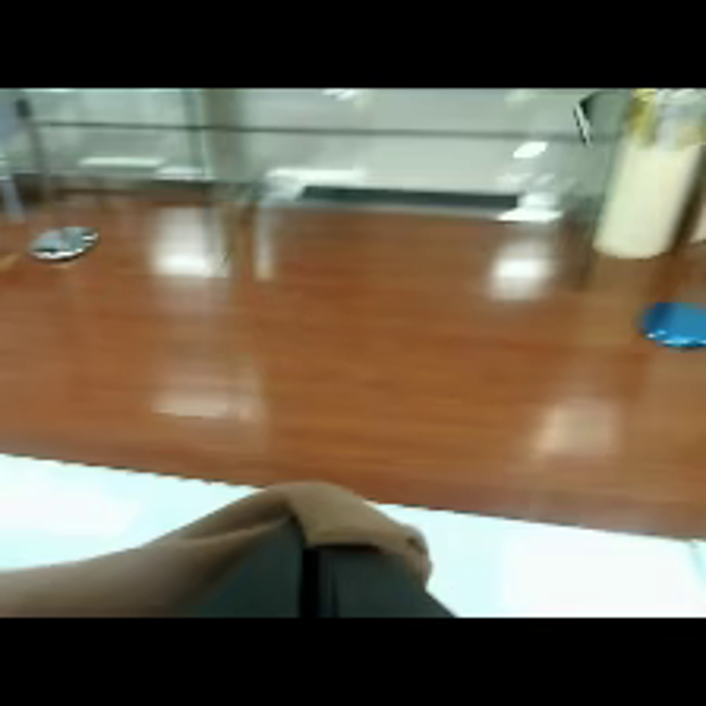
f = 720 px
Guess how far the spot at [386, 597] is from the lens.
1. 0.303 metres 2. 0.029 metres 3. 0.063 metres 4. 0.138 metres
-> 4.
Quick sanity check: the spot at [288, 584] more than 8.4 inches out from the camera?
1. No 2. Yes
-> 1.
